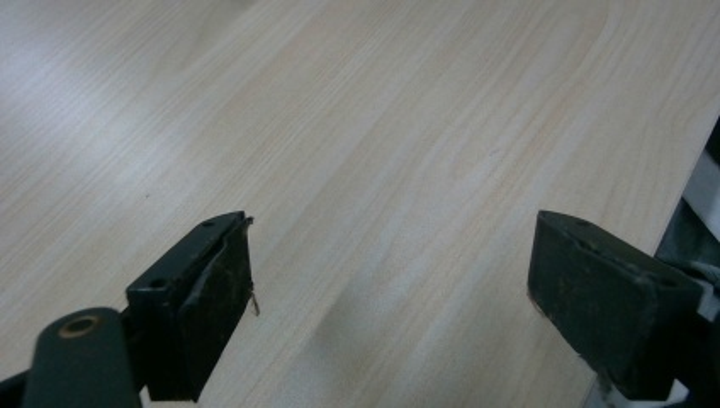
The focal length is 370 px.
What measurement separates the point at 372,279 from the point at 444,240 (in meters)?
0.030

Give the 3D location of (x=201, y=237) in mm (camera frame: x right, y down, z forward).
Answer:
(-36, 7, 83)

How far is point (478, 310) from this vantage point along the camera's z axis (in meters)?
0.121

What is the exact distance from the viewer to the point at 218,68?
8.33 inches

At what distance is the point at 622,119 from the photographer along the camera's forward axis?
0.139 meters

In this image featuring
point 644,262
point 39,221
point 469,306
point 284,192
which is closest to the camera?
point 644,262

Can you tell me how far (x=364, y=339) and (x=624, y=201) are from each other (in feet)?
0.331

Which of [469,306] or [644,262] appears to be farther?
[469,306]

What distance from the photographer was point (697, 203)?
4.84 inches

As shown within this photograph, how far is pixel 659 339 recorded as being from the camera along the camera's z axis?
2.48 inches

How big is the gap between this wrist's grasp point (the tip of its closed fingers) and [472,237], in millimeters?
37

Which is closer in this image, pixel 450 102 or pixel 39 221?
pixel 450 102

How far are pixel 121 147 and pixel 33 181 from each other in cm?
5.8

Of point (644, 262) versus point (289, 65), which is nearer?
point (644, 262)

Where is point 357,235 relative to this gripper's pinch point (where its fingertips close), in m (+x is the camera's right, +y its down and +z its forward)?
(-0.011, 0.005, 0.030)

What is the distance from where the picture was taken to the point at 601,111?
142 millimetres

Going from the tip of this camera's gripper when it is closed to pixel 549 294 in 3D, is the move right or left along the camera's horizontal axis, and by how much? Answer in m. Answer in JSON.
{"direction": "right", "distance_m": 0.036}

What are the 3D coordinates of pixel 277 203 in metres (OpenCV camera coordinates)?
(-0.036, -0.001, 0.159)

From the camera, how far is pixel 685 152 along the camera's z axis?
12.8 cm

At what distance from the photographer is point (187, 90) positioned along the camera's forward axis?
209mm

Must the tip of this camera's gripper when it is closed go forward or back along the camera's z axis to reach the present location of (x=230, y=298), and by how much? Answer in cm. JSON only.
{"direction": "back", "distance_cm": 2.7}

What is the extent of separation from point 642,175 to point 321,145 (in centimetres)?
12.4

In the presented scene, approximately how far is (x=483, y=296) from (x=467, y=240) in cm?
2.0

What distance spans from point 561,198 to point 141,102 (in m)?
0.224

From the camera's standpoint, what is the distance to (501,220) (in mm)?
133

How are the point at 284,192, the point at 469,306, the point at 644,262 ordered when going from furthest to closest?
the point at 284,192 > the point at 469,306 > the point at 644,262

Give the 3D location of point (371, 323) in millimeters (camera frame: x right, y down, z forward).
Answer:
(4, 41, 128)
